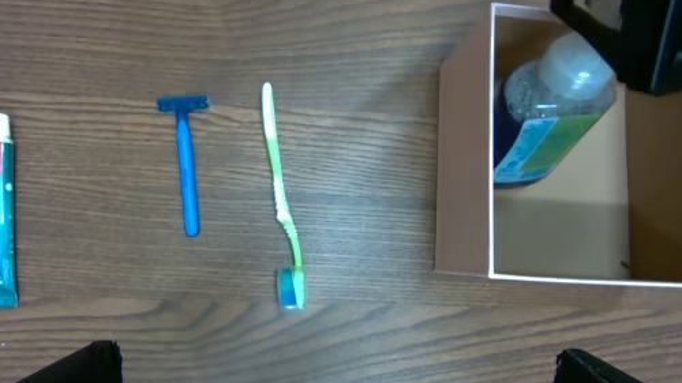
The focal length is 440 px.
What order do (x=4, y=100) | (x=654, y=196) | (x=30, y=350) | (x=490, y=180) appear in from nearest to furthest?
(x=490, y=180) → (x=30, y=350) → (x=4, y=100) → (x=654, y=196)

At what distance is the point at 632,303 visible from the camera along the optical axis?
1.293ft

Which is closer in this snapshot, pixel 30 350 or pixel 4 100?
pixel 30 350

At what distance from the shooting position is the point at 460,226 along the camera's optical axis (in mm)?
325

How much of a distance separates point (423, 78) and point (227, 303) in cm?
25.8

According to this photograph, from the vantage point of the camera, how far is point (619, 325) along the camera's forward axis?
39.0cm

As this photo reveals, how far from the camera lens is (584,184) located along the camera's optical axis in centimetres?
40.6

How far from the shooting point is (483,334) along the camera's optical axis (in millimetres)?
374

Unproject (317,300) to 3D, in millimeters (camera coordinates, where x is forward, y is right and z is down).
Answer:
(361, -20, 90)

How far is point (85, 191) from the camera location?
0.351 metres

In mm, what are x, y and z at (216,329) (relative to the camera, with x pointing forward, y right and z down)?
(347, -99, 110)

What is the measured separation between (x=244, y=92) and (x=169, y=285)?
0.562ft

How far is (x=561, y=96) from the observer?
28.2 cm

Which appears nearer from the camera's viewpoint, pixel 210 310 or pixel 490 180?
pixel 490 180

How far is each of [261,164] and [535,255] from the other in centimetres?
25.2

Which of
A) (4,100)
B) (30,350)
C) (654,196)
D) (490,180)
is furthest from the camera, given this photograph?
(654,196)

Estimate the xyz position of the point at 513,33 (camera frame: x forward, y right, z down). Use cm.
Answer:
(33.5, 12.9, -11.8)

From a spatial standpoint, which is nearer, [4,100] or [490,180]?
[490,180]

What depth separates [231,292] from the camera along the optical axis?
13.91 inches

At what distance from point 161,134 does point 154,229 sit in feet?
0.259

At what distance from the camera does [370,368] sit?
358mm

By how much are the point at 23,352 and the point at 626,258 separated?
51.0 cm

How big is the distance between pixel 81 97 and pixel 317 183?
20.5 cm
